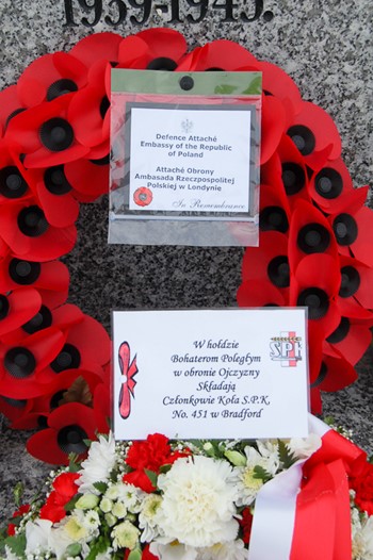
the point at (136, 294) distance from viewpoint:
137.1 cm.
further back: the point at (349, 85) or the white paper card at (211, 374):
The point at (349, 85).
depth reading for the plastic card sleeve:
115.2 cm.
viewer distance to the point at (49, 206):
118.0 cm.
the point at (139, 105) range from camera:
114.5 cm.
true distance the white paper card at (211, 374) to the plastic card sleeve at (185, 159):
24.8 cm.
